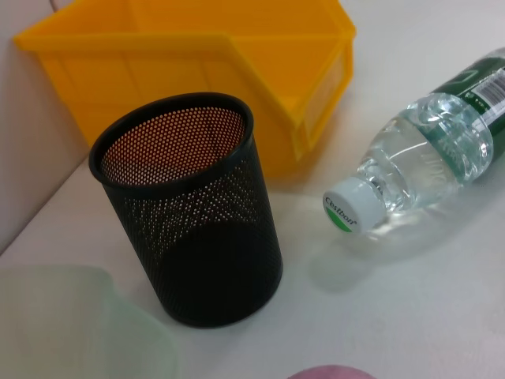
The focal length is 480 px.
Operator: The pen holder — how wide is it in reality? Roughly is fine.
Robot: ~74 millimetres
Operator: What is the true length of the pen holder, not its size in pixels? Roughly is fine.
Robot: ~129 millimetres
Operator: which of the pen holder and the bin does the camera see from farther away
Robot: the bin
